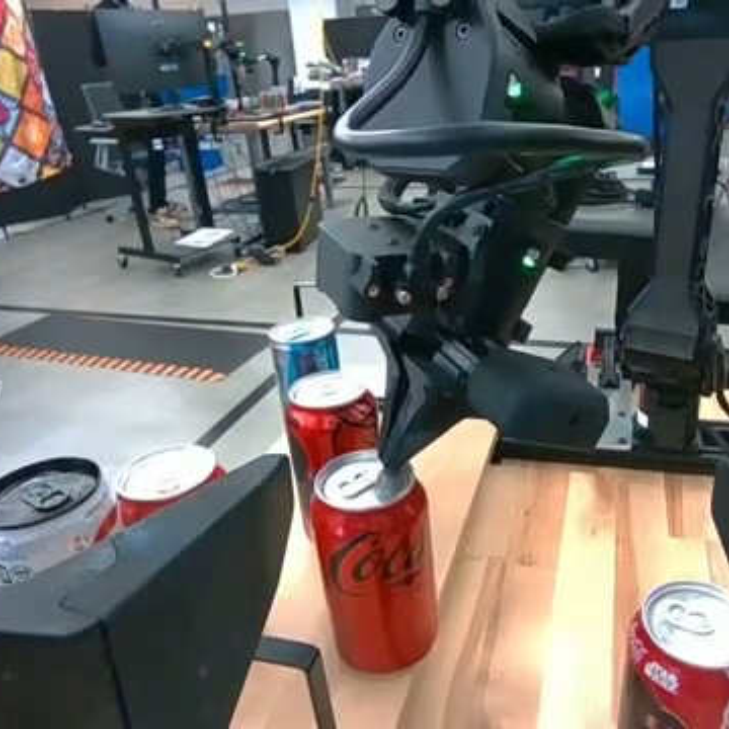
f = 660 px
**need width of the red Zero can at [369, 517]
I need it in inches. Just the number.**
2.4

**What's the physical length of the red Zero can at [369, 517], in inches? Just the number.**
5.1

**Depth to the red Zero can at [369, 517], please. I need it in inches. Just the number.**
13.6

